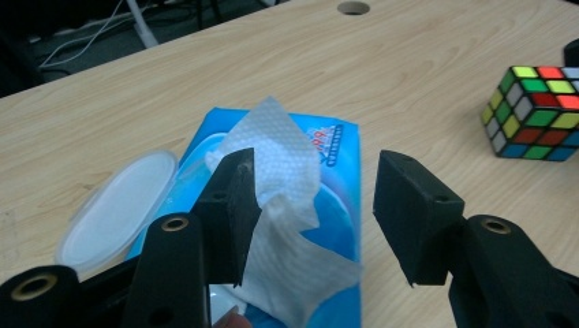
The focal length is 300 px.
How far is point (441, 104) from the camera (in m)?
0.306
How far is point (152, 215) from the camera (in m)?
0.150
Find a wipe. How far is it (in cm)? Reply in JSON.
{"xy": [297, 272], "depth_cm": 10.9}
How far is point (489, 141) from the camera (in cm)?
27.2
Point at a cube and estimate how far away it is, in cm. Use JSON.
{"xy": [529, 116], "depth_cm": 22.4}
